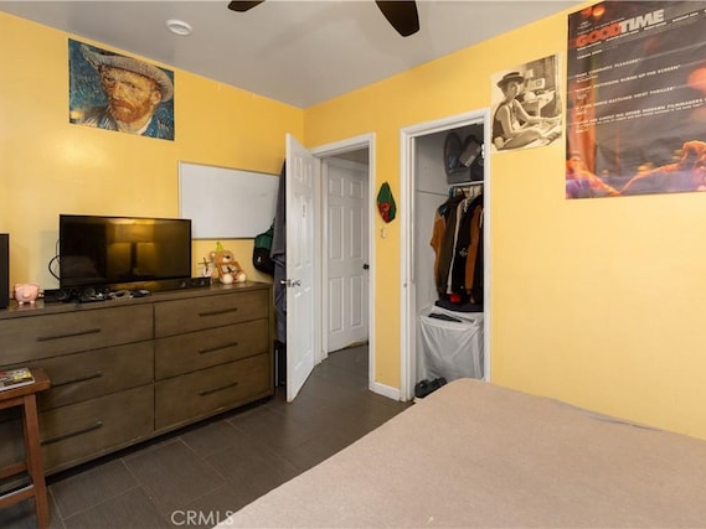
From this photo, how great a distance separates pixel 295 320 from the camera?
2897 millimetres

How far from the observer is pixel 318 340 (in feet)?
12.4

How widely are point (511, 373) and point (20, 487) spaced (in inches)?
104

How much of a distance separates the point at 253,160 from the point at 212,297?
1359 mm

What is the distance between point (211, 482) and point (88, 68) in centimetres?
255

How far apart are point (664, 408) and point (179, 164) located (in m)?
3.29

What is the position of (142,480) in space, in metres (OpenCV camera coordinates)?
(-1.07, 1.09, 1.91)

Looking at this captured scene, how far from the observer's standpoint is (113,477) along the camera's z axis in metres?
1.93

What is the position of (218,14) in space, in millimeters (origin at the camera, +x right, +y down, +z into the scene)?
(-747, -1401, 2093)

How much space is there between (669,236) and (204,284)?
273cm

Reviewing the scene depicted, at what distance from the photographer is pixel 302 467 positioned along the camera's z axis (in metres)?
1.99

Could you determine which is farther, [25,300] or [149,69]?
[149,69]

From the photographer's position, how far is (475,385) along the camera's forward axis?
1.51 metres

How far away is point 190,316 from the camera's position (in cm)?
235

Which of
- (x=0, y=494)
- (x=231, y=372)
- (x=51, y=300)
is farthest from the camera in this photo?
(x=231, y=372)

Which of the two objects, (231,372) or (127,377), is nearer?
(127,377)

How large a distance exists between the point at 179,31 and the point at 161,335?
1.82 m

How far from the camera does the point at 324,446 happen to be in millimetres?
2212

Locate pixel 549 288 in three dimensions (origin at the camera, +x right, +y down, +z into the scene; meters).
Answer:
(1.12, 0.14, 2.09)

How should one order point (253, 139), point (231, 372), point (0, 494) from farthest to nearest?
point (253, 139), point (231, 372), point (0, 494)

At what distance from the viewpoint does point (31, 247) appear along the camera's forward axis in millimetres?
2208

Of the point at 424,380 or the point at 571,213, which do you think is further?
the point at 424,380

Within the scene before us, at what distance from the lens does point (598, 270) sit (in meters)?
1.91
